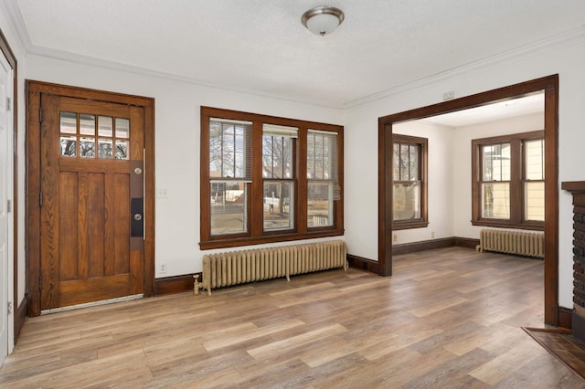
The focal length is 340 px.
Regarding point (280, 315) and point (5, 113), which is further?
point (280, 315)

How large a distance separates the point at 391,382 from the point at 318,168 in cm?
369

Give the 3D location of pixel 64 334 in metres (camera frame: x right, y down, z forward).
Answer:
(-2.03, 1.25, 3.03)

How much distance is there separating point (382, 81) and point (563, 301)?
3.12m

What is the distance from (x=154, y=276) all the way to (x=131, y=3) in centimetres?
290

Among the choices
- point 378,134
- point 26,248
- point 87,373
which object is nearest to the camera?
point 87,373

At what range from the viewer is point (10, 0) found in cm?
254

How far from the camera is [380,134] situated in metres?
5.11

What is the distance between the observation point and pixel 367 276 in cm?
508

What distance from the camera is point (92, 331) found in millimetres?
3098

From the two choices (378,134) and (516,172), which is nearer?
(378,134)

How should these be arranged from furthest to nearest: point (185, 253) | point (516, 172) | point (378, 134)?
point (516, 172)
point (378, 134)
point (185, 253)

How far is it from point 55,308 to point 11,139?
5.99ft

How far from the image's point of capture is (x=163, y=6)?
2.65 metres

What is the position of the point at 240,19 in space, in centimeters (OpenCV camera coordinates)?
(-43, -146, 284)

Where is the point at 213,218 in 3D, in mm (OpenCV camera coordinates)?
(-1083, 332, 4668)

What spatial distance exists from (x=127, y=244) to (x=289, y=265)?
7.01 ft

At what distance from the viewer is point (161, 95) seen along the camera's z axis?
4.14 meters

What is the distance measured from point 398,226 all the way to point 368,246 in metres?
1.64

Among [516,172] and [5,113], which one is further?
[516,172]

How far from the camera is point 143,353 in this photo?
2.69 m

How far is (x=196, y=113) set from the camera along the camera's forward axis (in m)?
4.38

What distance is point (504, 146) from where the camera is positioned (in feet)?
22.9
